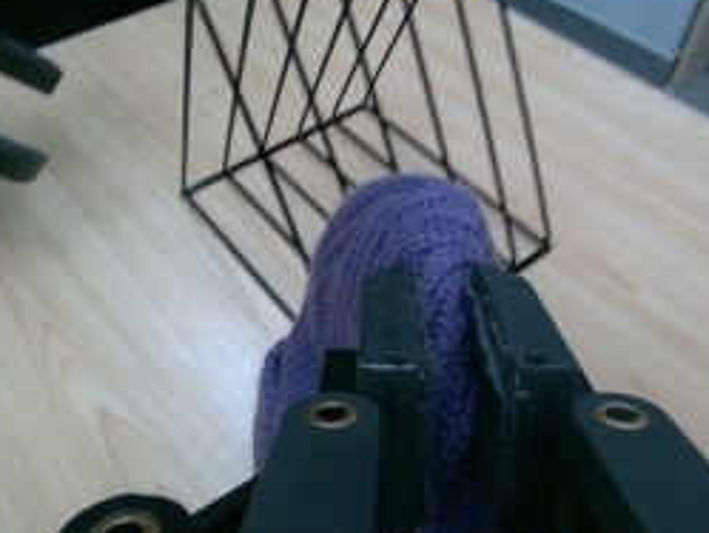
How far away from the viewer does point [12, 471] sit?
Close to 30.9 centimetres.
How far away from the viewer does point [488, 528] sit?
Close to 8.8 centimetres.
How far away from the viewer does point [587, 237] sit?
Close to 39.3 centimetres.
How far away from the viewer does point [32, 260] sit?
Close to 39.5 centimetres.
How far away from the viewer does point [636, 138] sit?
Close to 45.4 centimetres.
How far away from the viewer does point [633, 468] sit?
Close to 5.9 centimetres.
